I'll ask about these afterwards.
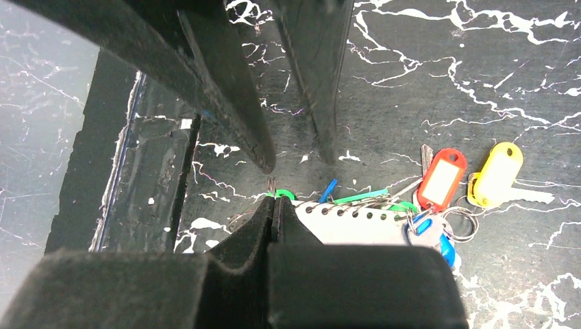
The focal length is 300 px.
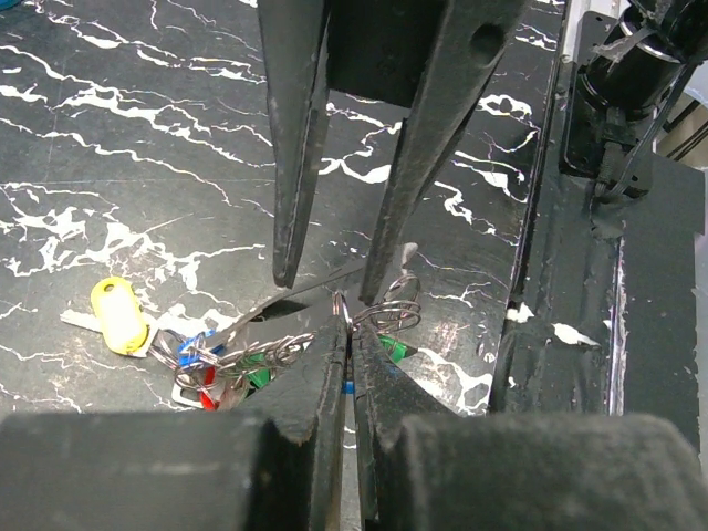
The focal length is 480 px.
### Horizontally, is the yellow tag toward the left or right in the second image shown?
left

